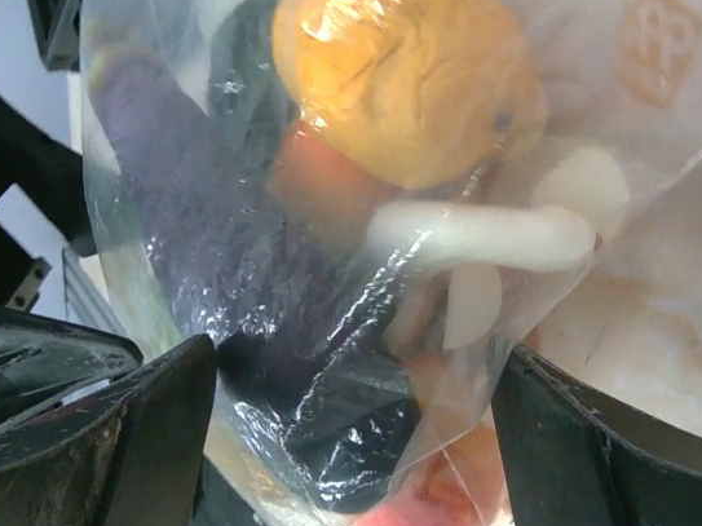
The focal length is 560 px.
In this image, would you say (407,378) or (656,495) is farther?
(407,378)

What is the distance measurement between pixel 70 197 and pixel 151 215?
0.437 ft

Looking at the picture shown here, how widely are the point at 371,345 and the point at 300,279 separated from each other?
0.024 m

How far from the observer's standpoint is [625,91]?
153mm

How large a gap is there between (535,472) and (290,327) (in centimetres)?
6.3

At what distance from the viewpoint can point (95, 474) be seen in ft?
0.260

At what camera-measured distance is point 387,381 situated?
127 mm

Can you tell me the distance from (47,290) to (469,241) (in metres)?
0.749

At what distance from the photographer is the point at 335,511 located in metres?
0.137

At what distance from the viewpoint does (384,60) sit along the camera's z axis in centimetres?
13.8

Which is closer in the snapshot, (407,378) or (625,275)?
(407,378)

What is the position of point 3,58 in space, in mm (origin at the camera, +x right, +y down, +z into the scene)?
(-364, -214, 593)

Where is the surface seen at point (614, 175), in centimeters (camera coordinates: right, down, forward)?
(7.6, -2.5, 15.8)

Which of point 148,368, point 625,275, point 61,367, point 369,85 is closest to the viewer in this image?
point 148,368

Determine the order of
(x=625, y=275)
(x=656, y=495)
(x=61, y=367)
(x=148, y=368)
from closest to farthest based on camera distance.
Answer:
(x=656, y=495)
(x=148, y=368)
(x=625, y=275)
(x=61, y=367)

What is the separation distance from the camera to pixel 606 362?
6.68 inches

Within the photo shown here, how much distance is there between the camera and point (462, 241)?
0.402 ft

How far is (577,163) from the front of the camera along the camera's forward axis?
0.164 meters

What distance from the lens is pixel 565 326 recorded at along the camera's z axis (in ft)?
0.586

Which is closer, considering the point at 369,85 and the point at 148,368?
the point at 148,368

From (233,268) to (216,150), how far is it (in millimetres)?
36

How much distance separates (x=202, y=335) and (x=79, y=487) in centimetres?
6.4

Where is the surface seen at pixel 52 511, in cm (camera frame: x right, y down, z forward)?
(-3.6, 3.0, 6.8)
